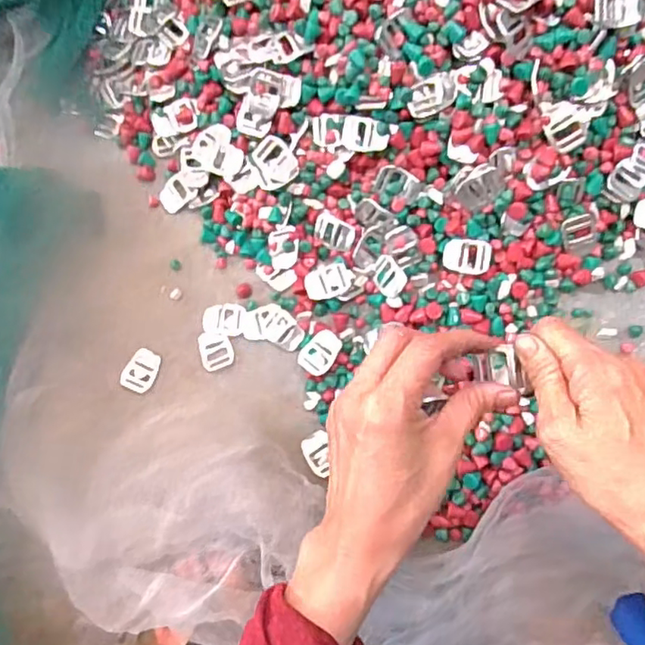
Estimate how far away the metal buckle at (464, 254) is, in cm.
52.1
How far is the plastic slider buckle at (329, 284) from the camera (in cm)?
54.1
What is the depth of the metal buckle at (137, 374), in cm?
55.7
